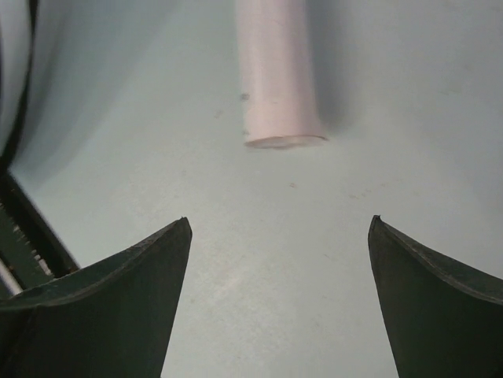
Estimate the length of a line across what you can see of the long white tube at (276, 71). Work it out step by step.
True size ≈ 5.8 cm
Opposite edges: (241, 75), (311, 69)
Apparent size = √((311 − 241)² + (75 − 69)²) = 70 px
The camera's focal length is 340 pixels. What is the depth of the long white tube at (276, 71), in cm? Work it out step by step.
Depth = focal length × true size / apparent size = 340 × 5.8 / 70 = 28.2 cm
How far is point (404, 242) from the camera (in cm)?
11.4
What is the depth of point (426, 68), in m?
0.30
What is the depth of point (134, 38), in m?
0.36
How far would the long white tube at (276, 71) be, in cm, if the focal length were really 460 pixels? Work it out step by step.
Depth = focal length × true size / apparent size = 460 × 5.8 / 70 = 38.1 cm
